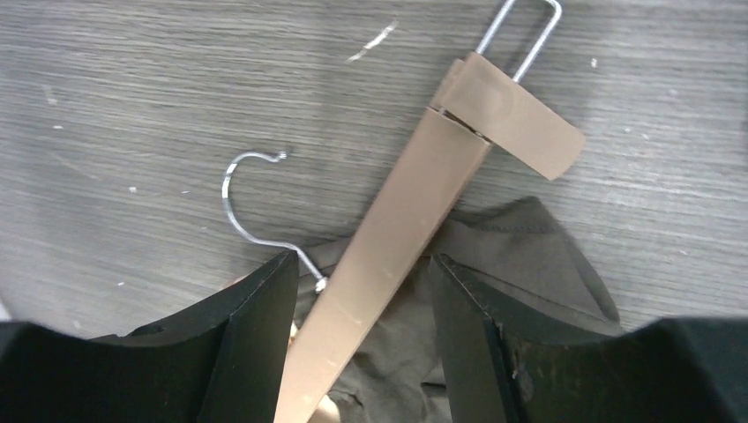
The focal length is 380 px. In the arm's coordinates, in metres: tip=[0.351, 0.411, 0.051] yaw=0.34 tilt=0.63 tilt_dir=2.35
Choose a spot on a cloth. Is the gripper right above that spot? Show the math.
Cloth: pixel (515, 247)
Where the gripper would land: (371, 249)
Error right in the image ≈ 0.059 m
Error up in the image ≈ 0.001 m
Image right, in the arm's axes = (cos(yaw), sin(yaw)) = (cos(0.34), sin(0.34)) = (0.943, 0.333)
Image up, in the arm's axes = (-sin(yaw), cos(yaw)) = (-0.333, 0.943)
Move = error right × image right + error up × image up = 0.059 × (0.943, 0.333) + 0.001 × (-0.333, 0.943) = (0.055, 0.021) m
Goal = tip + move = (0.351, 0.411) + (0.055, 0.021) = (0.406, 0.432) m
Distance to move = √(0.055² + 0.021²) = 0.059 m
Lined up (within 0.02 m)? 0.059 ≥ 0.02, so no
